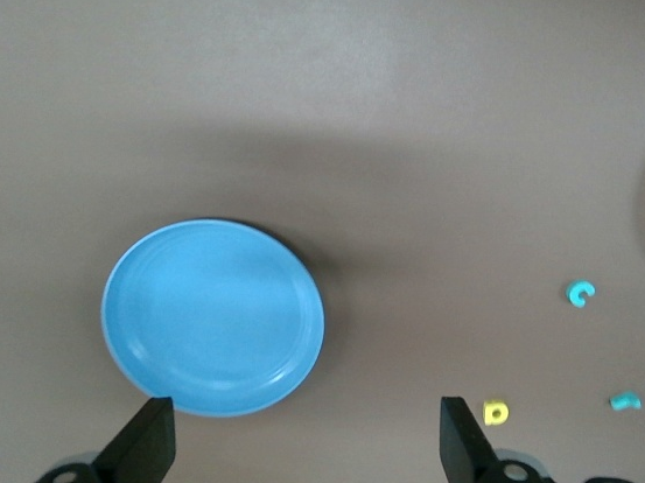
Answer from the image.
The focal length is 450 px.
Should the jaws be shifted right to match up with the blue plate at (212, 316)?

No.

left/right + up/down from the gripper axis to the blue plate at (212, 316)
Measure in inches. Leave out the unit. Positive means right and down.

(-4.2, 1.5)

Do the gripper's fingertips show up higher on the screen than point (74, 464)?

Yes.

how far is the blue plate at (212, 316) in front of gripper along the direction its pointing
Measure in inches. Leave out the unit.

10.2

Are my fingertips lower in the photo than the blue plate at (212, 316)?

Yes.

